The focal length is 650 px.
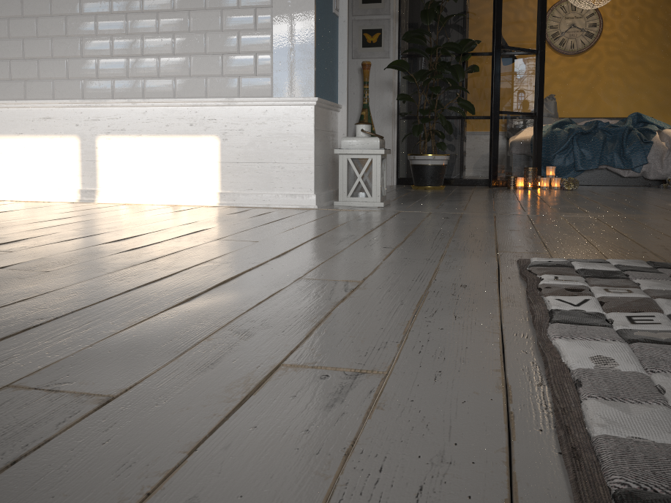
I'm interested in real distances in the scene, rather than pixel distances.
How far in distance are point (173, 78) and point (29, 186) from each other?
1142 millimetres

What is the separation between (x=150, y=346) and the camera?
1028 millimetres

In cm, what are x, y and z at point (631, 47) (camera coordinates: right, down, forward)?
(372, -255, 790)

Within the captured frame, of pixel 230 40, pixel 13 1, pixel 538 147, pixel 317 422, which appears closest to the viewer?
pixel 317 422

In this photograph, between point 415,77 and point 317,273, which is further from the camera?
point 415,77

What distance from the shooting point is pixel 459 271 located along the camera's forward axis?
167cm

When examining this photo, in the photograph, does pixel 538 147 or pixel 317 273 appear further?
pixel 538 147

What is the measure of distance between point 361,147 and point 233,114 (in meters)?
0.73

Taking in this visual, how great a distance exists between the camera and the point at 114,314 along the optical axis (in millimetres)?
1235

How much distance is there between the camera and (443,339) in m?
1.06

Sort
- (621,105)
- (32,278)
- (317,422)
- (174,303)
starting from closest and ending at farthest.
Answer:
1. (317,422)
2. (174,303)
3. (32,278)
4. (621,105)

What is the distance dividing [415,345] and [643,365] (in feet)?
1.07

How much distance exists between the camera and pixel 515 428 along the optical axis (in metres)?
0.73

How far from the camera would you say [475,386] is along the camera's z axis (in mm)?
846

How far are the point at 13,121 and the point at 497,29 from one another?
12.4 feet

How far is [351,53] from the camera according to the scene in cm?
594

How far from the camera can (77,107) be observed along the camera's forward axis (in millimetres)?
3758

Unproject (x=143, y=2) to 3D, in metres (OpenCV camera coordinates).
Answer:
(-1.07, -1.39, 3.54)

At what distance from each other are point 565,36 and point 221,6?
5.96 metres

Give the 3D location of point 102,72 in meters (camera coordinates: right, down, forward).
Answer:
(-1.33, -1.02, 3.66)

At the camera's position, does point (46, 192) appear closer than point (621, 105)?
Yes

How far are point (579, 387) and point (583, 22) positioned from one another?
826cm

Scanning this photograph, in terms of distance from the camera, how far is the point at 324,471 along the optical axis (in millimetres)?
635
